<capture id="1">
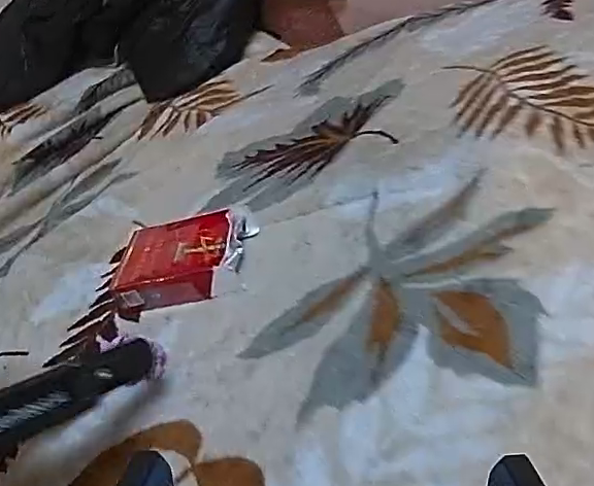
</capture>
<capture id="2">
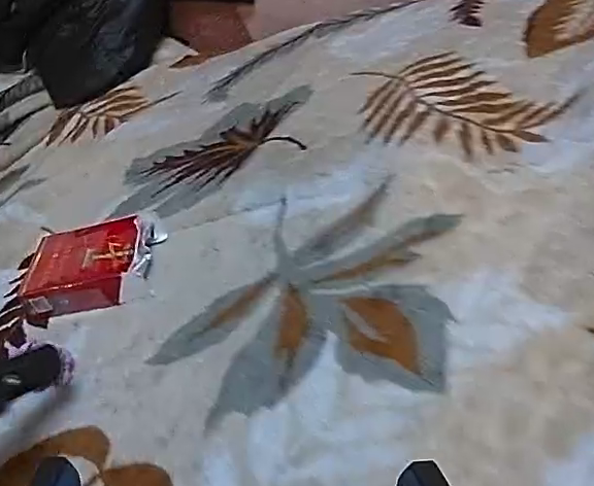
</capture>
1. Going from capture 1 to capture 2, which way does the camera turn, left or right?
right
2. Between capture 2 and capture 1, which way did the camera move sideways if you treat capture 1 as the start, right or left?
right
